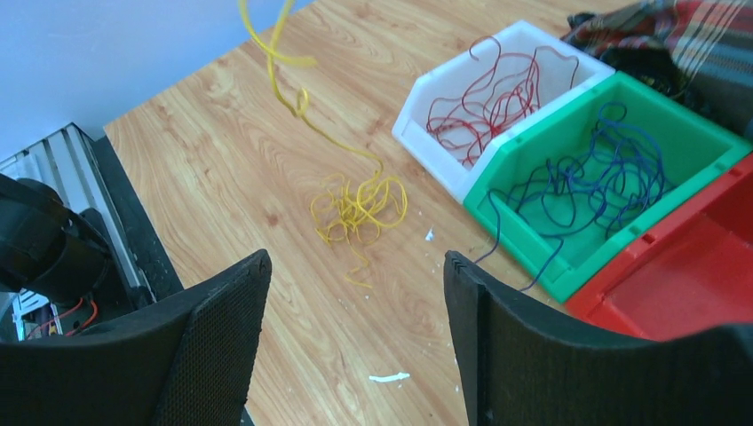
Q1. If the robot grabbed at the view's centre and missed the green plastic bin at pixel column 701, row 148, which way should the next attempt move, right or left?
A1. right

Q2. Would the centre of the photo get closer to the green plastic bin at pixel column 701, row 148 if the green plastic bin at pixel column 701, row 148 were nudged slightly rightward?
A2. no

